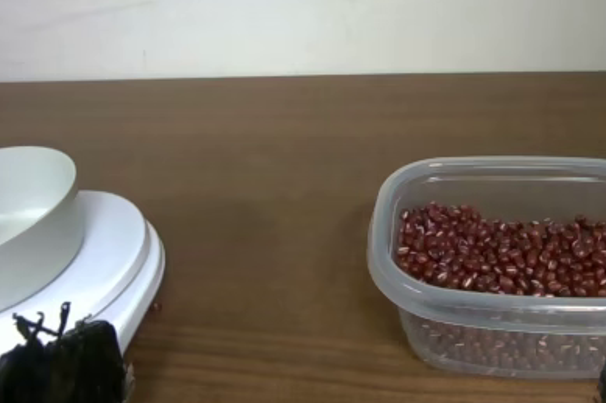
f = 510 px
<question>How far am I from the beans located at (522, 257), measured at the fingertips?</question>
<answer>195 millimetres.</answer>
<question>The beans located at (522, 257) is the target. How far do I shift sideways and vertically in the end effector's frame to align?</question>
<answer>Right 81 millimetres, then down 86 millimetres.</answer>
